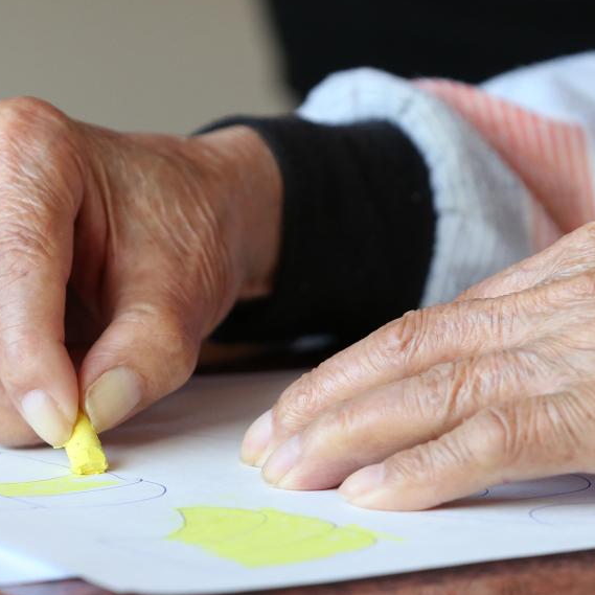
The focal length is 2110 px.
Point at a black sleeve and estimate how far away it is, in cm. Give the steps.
Location: (340, 231)
Edge pixels: (317, 336), (365, 122)
Apparent size = √((365 − 317)² + (336 − 122)²) = 219 px
Real size ≈ 7.1 cm
Depth = focal length × real size ÷ apparent size = 2110 × 7.1 ÷ 219 = 68.4 cm
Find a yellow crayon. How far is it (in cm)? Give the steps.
Location: (85, 449)
Edge pixels: (81, 412), (90, 474)
Apparent size = √((90 − 81)² + (474 − 412)²) = 63 px
Real size ≈ 1.6 cm
Depth = focal length × real size ÷ apparent size = 2110 × 1.6 ÷ 63 = 53.6 cm
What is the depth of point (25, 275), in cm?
55.6
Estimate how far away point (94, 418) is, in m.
0.549
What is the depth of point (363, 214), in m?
0.684
